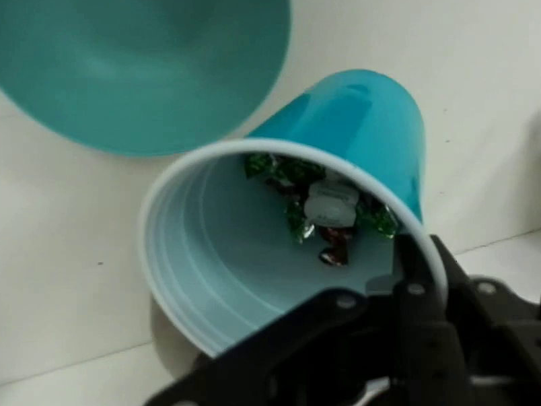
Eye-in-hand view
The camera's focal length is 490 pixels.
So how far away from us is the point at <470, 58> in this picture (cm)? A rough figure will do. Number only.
40
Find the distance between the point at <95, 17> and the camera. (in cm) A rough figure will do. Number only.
34
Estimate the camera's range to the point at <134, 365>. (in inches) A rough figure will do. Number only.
22
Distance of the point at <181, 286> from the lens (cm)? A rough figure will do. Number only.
18
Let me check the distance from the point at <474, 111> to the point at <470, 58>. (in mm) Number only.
55
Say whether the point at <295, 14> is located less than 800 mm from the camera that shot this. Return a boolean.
true
